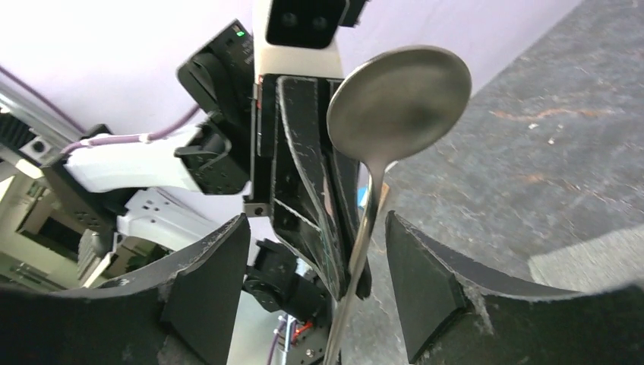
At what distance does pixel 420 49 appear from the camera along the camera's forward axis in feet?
0.312

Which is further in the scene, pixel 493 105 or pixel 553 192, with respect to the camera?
pixel 493 105

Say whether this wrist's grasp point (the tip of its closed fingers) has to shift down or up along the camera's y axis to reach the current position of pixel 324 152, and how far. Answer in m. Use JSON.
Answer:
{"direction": "up", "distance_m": 0.034}

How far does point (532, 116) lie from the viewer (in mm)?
452

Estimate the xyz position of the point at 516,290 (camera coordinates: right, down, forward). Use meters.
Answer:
(0.040, 0.022, 0.066)

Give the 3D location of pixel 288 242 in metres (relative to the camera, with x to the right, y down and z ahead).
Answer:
(-0.019, 0.036, 0.201)

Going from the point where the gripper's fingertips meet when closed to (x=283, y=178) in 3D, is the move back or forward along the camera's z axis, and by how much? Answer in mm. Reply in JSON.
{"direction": "forward", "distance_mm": 55}

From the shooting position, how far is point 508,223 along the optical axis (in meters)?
0.377

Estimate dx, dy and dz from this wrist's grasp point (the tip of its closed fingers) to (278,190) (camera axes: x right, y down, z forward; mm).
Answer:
(-25, -12, 56)

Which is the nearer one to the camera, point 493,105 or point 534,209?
point 534,209

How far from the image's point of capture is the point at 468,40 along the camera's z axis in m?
0.635

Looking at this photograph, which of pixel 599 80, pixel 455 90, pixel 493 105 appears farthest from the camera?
pixel 493 105

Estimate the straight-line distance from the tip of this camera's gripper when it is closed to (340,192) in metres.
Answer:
0.032

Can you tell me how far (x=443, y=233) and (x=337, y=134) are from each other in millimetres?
379

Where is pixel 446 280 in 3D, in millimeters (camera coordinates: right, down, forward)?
(30, 23, 78)

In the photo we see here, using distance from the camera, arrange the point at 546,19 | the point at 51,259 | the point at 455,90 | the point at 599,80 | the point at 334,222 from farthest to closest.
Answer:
the point at 51,259
the point at 546,19
the point at 599,80
the point at 334,222
the point at 455,90

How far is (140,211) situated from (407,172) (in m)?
0.445

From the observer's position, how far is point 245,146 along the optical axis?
299mm

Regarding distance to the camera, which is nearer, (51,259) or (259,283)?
(259,283)

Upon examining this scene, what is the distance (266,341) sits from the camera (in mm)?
616

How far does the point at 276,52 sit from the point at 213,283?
0.484 ft

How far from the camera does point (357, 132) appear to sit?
4.51 inches

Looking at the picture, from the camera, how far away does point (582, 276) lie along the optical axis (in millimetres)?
259

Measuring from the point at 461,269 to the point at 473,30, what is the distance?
0.678 meters

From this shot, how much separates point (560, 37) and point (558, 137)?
0.226 metres

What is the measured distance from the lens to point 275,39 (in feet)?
0.636

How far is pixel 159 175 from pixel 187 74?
0.445ft
